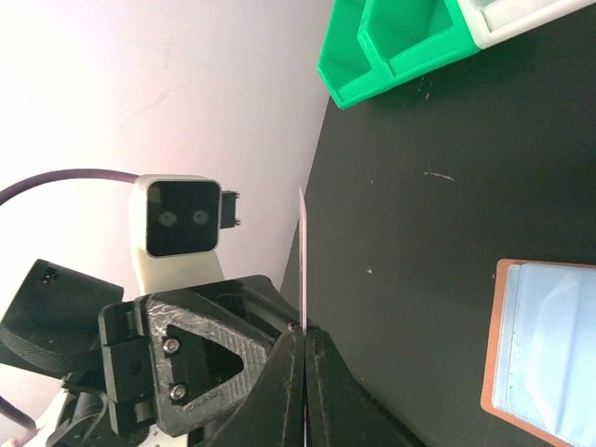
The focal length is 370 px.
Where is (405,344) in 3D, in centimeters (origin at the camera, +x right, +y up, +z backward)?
(10.2, -10.9, -33.2)

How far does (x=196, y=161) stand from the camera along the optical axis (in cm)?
62.8

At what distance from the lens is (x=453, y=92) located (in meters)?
0.352

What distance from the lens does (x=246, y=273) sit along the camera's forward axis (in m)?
0.671

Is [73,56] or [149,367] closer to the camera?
[149,367]

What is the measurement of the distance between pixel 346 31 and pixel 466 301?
394 millimetres

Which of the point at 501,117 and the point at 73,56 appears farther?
the point at 73,56

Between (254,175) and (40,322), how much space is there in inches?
18.95

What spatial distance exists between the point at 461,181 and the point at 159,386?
0.919ft

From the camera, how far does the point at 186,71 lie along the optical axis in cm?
61.2

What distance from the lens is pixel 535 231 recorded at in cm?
24.4

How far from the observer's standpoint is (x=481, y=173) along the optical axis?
0.297 metres

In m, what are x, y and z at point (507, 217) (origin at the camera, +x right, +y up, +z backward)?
(0.158, 0.005, -0.267)

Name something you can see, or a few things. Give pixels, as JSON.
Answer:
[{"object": "card", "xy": [303, 244]}]

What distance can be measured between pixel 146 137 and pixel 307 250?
1.061 ft

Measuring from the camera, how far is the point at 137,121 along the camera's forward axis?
591 millimetres

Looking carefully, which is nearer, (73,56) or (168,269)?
(168,269)

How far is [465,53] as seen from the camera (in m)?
0.311
